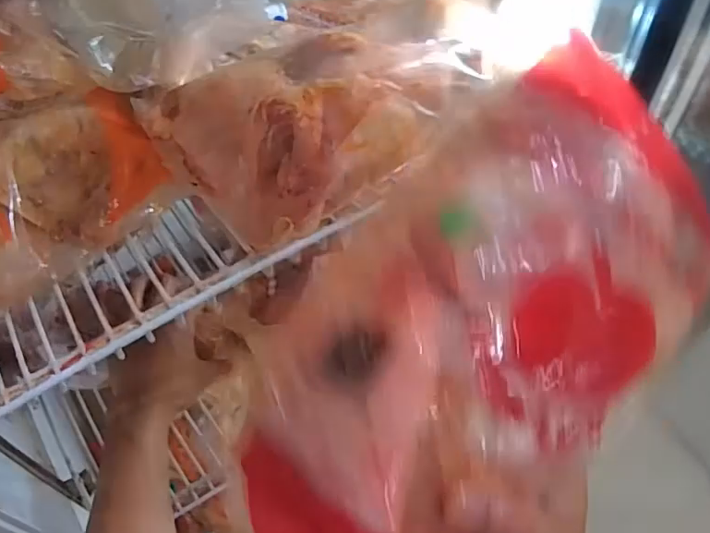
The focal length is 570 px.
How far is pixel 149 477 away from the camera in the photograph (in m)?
0.340

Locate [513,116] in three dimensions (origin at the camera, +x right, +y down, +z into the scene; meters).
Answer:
(0.063, -0.061, 0.219)

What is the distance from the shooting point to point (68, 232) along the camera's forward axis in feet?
1.021

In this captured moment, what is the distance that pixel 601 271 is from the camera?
196mm

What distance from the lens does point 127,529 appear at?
0.298 meters

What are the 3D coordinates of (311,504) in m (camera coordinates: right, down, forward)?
(-0.013, 0.075, 0.169)

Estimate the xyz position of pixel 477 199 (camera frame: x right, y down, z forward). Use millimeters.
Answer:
(44, -25, 203)

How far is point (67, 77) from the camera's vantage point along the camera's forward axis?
299mm

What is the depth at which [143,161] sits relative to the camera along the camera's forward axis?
0.331 metres

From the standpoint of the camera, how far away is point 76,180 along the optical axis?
31.3 centimetres

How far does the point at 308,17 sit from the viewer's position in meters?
0.387

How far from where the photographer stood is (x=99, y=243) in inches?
12.41
